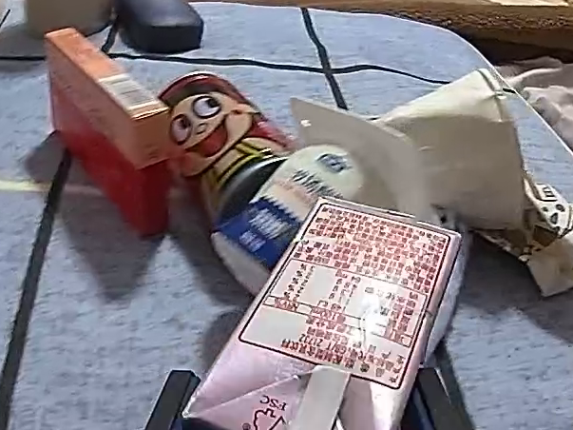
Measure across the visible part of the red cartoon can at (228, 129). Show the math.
True size ≈ 4.5 cm
Opposite edges: (173, 168), (259, 109)
Size in the image = √((259 − 173)² + (168 − 109)²) = 104 px
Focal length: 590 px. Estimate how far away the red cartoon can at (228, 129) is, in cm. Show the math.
Distance from the camera = focal length × true size ÷ size in the image = 590 × 4.5 ÷ 104 = 25.5 cm
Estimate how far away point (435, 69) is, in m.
0.455
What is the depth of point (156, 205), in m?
0.247
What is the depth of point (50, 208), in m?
0.257
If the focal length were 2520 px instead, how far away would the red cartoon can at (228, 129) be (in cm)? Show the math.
Distance from the camera = focal length × true size ÷ size in the image = 2520 × 4.5 ÷ 104 = 109.0 cm
